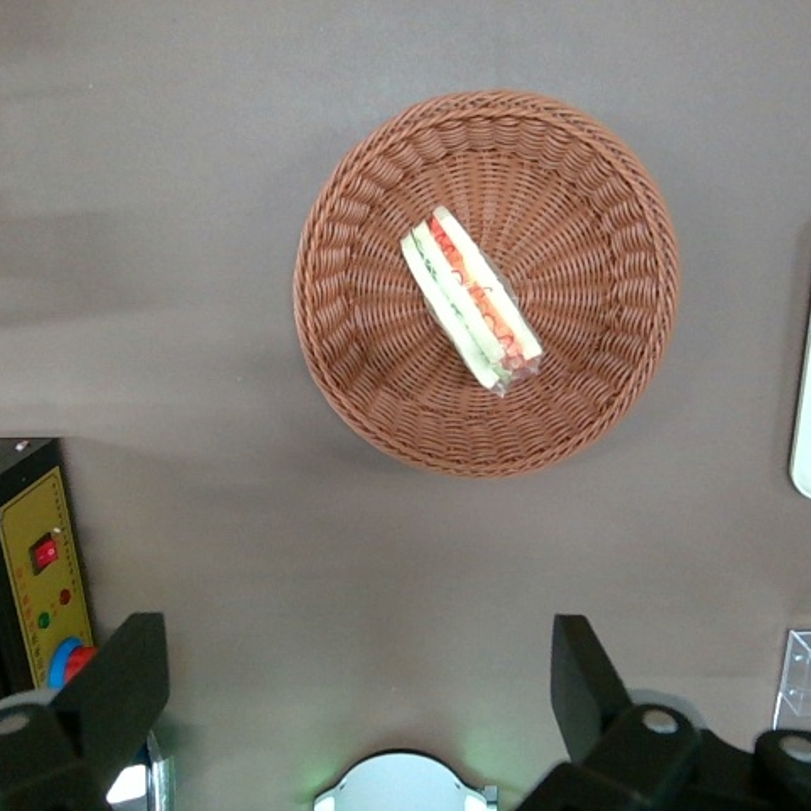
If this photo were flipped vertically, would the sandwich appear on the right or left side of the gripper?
Right
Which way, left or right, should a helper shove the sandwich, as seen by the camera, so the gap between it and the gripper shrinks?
Left
